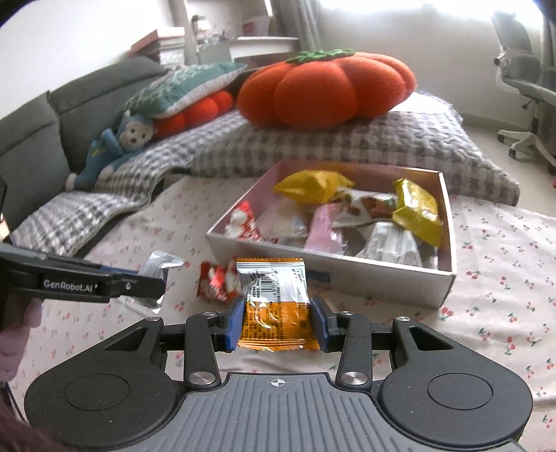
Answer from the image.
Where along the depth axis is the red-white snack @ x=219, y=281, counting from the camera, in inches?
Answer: ~9.9 inches
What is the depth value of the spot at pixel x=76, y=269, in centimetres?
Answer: ~11.4 centimetres
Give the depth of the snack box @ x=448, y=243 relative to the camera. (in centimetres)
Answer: ~21.0 centimetres
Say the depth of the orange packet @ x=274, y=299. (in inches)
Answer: ~5.4 inches
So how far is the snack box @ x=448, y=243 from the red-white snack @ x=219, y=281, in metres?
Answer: ~0.228 metres
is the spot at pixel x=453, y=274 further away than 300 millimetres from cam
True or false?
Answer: False
